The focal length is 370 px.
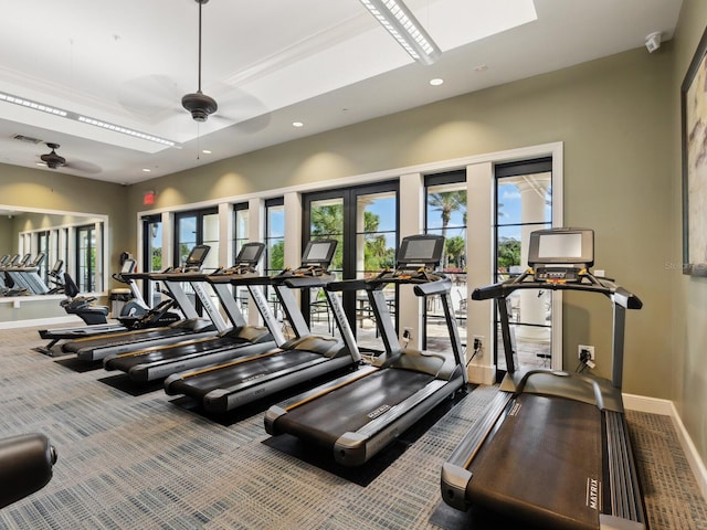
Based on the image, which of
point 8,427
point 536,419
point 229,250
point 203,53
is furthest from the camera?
point 229,250

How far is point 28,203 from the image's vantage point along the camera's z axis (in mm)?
7832

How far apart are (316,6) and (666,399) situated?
488 cm

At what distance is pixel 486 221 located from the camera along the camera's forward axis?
4207 mm

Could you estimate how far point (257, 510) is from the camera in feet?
6.64

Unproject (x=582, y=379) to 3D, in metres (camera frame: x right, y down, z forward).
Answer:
(1.84, 0.92, 3.00)

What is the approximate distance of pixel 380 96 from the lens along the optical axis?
14.8 ft

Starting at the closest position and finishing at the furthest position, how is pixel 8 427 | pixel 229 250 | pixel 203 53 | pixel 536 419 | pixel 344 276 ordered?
pixel 536 419 → pixel 8 427 → pixel 203 53 → pixel 344 276 → pixel 229 250

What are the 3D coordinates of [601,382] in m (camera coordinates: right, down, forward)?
(1.95, 0.93, 2.94)

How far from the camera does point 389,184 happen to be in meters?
5.16

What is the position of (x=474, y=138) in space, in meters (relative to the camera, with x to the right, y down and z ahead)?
(1.39, -1.46, 4.30)

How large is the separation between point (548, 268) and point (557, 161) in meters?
1.46

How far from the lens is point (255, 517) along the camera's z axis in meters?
1.97

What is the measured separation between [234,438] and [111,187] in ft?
28.4

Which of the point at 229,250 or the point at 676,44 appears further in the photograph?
the point at 229,250

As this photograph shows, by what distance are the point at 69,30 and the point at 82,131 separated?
8.24ft

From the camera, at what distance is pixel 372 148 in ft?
16.8

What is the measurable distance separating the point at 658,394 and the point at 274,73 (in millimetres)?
5467

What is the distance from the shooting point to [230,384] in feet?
11.2

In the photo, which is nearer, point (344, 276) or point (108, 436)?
point (108, 436)

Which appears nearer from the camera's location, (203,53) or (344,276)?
(203,53)

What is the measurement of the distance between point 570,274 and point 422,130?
267 cm

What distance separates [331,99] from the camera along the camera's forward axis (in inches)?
181
